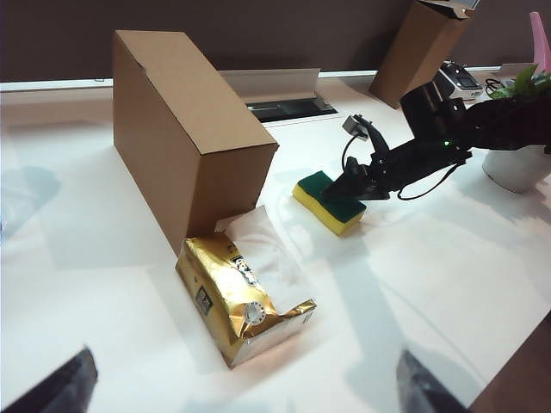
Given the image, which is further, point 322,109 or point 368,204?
point 322,109

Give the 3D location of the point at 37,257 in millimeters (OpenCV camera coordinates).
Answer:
(-264, 54, 423)

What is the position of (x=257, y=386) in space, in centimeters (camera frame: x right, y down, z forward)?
(-2.6, 18.4, 40.2)

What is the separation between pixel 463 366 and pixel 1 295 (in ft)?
1.758

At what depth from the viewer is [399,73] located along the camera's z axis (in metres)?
0.981

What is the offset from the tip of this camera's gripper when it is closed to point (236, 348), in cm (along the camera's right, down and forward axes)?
(-3.6, 9.9, 28.6)

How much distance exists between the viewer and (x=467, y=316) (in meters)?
0.573

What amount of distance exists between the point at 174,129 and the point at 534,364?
1943 mm

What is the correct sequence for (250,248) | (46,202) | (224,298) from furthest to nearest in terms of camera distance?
(46,202), (250,248), (224,298)

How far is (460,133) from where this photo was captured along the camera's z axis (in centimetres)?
48.6

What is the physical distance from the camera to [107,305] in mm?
411

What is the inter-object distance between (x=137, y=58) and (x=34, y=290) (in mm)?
268

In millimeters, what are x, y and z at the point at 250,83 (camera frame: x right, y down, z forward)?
(-68, -257, 805)

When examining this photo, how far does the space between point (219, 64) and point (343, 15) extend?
312 mm

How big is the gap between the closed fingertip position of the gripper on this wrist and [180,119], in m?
0.328

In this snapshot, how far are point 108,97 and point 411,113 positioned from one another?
488 mm

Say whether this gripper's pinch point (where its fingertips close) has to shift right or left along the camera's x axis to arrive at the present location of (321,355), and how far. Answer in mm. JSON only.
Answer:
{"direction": "right", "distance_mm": 54}

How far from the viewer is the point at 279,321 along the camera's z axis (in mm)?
397

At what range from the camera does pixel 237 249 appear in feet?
1.423

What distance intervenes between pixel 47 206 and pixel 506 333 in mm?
645

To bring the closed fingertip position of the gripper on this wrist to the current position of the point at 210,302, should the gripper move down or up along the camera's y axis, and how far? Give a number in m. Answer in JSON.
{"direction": "down", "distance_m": 0.061}

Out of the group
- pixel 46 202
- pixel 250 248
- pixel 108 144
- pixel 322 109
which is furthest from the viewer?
pixel 322 109

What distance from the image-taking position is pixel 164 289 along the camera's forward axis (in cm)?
44.5

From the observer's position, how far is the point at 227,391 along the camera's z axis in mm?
390

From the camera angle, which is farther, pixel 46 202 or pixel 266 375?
pixel 46 202

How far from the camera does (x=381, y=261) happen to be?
595 millimetres

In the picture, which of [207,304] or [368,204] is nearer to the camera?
[207,304]
